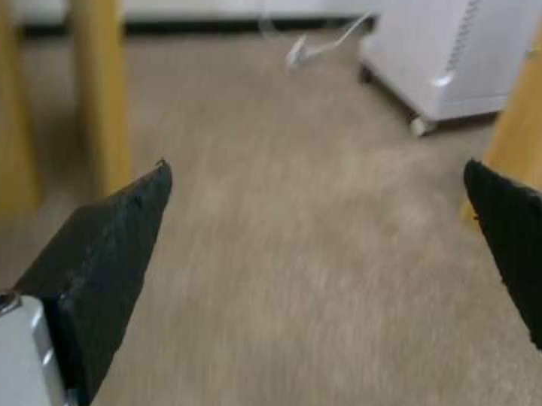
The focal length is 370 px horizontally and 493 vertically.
At what distance from the camera does the spot at <179, 340> appear, in cm? Format: JSON
=> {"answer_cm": 49.6}
Work out whether the spot at <362, 256> or the spot at <470, 2> is the more distant one. Format: JSON
=> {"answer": "spot at <470, 2>"}
So how far away from us is the spot at <406, 200> in this picture, in cm? Format: JSON
=> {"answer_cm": 77.4}
Can you tell if the spot at <266, 12> is more than 180 cm away from the camera? Format: JSON
=> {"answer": false}
Camera distance of the spot at <525, 177>, in cm? Format: JSON
=> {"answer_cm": 65.5}
I'm wondering how far the spot at <470, 2> is from the spot at <362, 256>. Use cm. Format: JSON
=> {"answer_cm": 54.5}
Compute the depth of the spot at <283, 236> in camera coordinates. Use cm. Format: JSON
=> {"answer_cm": 64.6}
